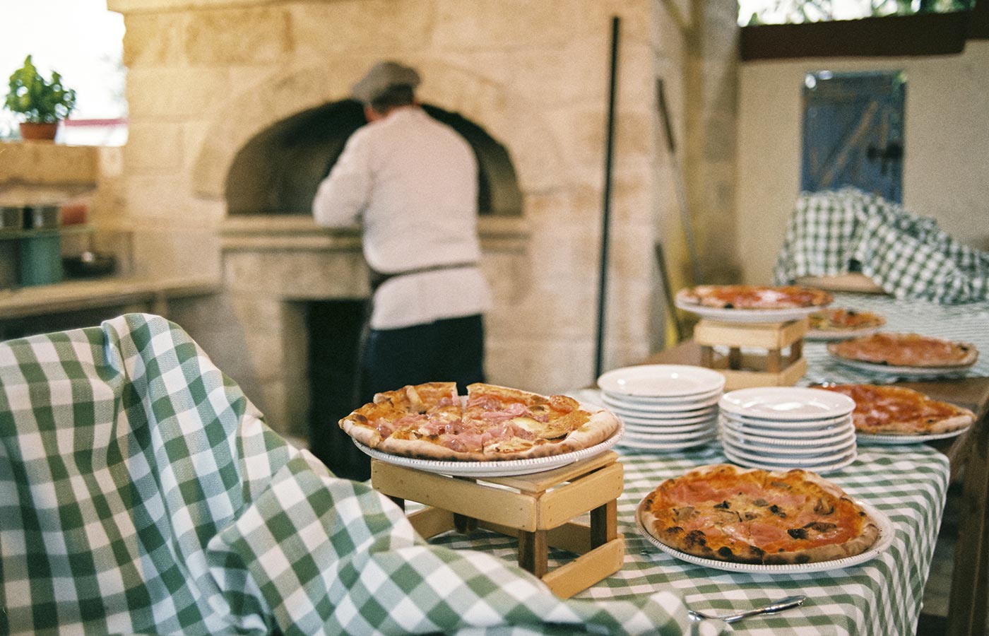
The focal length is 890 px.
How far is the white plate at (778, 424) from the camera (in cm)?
146.8
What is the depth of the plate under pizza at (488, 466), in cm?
99.5
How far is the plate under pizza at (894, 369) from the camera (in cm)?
212.9
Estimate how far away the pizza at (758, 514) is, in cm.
119.0
